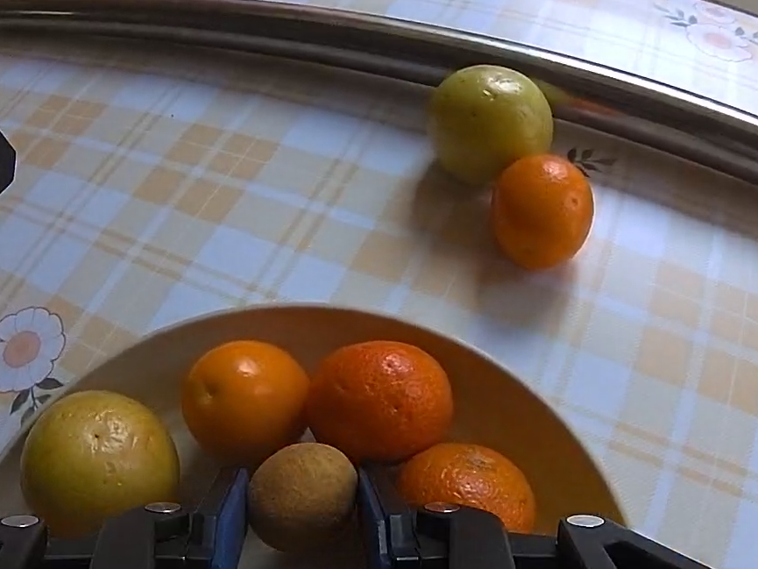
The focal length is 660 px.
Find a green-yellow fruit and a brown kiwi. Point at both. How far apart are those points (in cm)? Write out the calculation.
Green-yellow fruit: pixel (492, 122), depth: about 21.3 cm
Brown kiwi: pixel (303, 497), depth: about 12.6 cm
Offset across the image: about 12.3 cm
Depth offset = 21.3 - 12.6 = 8.7 cm
Total distance = sqrt(offset across the image^2 + depth offset^2) = sqrt(12.3^2 + 8.7^2) = 15.1 cm
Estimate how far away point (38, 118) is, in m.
0.32
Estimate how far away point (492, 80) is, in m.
0.21
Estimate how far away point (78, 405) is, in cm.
16.8
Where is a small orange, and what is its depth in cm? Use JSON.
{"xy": [540, 212], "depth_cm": 19.5}
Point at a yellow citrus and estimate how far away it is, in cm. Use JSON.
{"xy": [97, 462], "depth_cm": 16.0}
